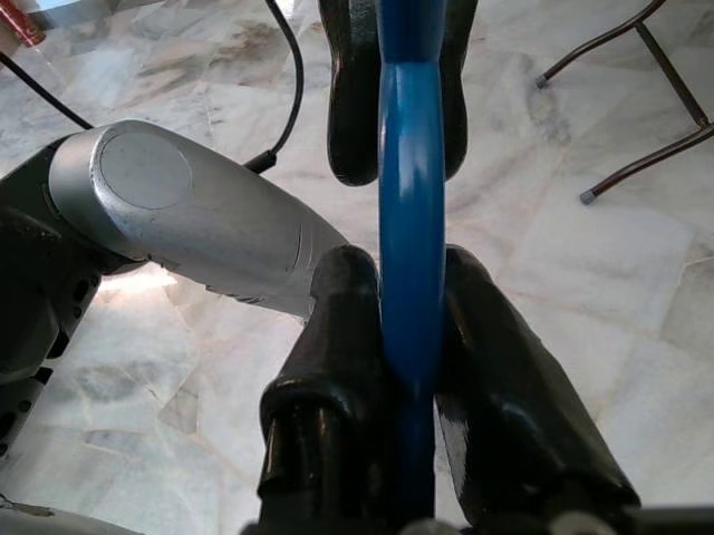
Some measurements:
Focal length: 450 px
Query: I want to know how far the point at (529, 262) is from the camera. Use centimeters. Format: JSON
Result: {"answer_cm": 89.5}
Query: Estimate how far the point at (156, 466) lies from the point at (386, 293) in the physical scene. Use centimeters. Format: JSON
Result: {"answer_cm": 94.8}
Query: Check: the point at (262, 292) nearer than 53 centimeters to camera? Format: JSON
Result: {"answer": true}
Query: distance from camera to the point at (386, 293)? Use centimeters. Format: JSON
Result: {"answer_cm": 6.5}
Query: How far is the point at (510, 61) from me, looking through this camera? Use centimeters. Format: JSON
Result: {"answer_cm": 124.6}
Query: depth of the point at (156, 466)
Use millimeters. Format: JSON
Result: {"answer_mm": 843}
